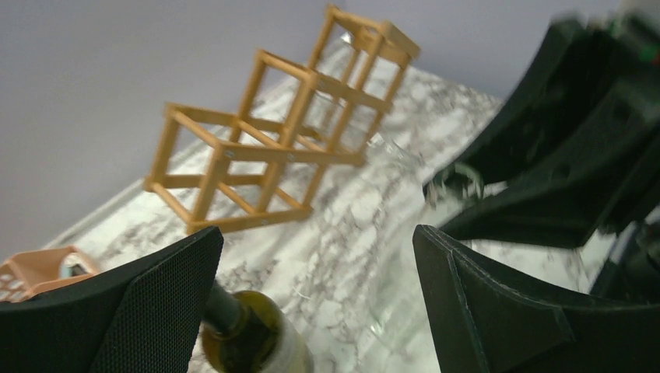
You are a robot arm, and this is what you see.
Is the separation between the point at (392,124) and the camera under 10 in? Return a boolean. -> false
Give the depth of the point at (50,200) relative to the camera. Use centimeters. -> About 58.2 cm from the camera.
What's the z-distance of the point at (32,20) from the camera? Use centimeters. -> Roughly 45.6 cm.
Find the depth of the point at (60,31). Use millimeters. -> 483 mm from the camera.
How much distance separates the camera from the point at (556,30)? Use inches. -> Maybe 6.5 in.
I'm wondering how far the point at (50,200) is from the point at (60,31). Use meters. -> That's roughly 0.286 m.
